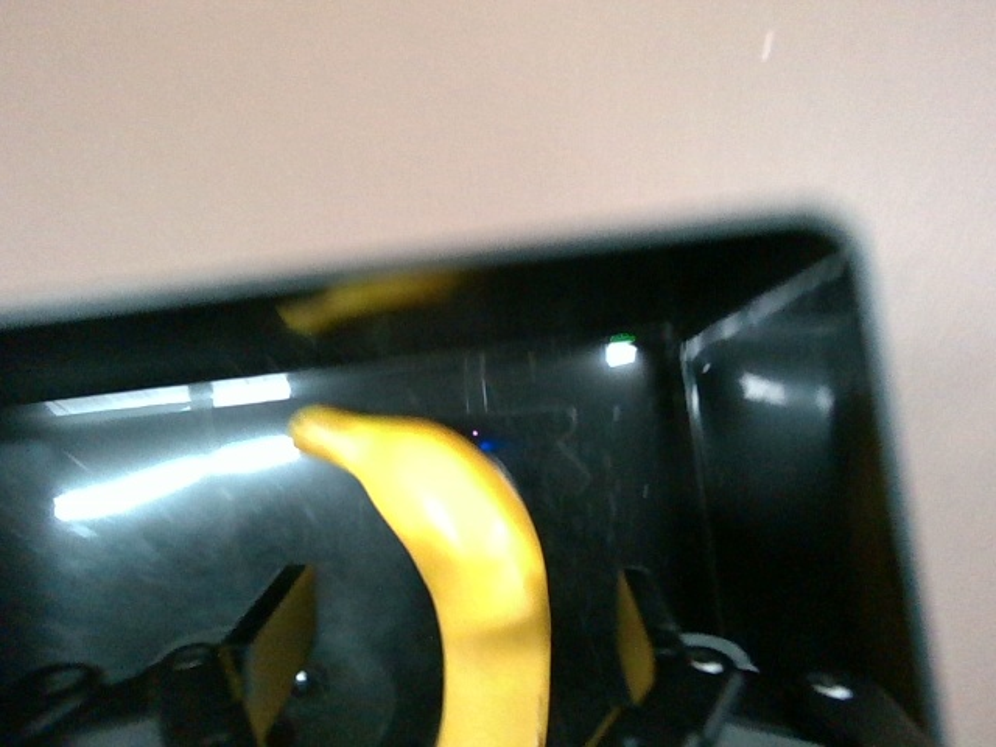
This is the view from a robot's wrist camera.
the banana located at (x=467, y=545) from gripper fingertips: 0.017 metres
